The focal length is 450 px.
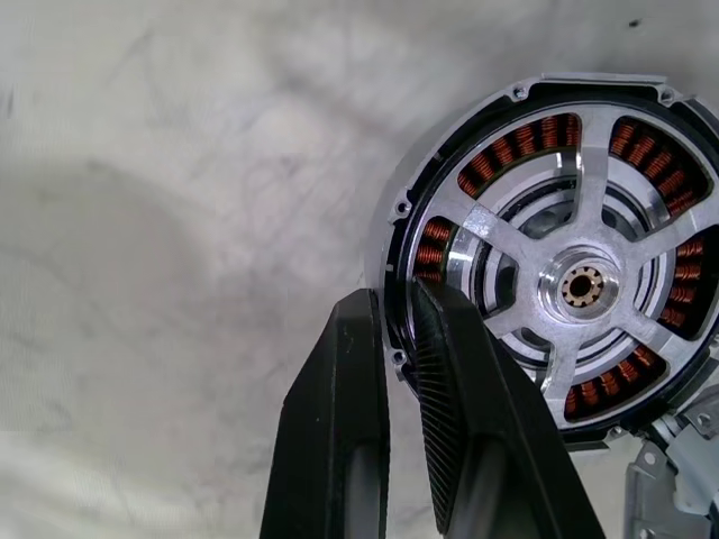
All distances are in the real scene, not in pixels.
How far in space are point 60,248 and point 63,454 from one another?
0.240 ft

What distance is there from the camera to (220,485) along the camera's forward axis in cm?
15.8

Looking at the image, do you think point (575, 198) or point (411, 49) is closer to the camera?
point (575, 198)

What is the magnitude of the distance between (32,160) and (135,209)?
3.4 centimetres

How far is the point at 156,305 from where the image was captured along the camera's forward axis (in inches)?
5.73

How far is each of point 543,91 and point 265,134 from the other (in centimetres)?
7.9

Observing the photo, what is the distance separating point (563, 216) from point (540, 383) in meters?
0.044

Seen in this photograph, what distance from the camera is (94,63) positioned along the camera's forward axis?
0.428 feet

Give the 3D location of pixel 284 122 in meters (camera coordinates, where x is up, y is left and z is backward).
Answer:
(0.045, 0.021, -0.137)

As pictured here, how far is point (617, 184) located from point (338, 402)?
0.090m

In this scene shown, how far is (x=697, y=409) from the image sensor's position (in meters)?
0.114

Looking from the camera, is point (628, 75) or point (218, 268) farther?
point (218, 268)

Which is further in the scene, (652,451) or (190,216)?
(190,216)

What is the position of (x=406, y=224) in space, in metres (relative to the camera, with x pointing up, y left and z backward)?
(0.011, -0.013, -0.110)

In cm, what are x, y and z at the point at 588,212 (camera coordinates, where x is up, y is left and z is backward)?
(1.3, -5.5, -10.3)

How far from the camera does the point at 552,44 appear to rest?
0.441 ft

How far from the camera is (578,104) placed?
3.99 inches

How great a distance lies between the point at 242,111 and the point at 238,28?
0.078ft

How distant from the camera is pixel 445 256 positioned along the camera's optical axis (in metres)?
0.111

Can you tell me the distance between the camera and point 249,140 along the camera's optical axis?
137 mm

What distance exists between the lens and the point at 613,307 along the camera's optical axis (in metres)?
0.106
